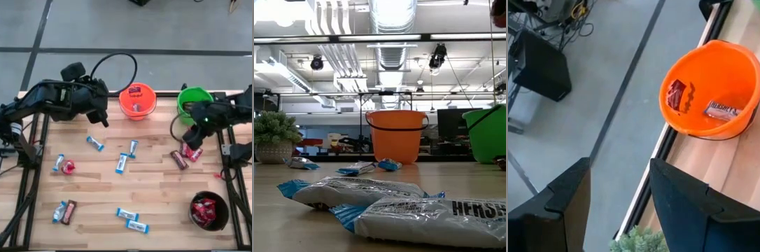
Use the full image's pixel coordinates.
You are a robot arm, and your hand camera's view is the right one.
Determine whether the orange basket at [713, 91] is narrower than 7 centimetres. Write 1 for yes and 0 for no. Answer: 0
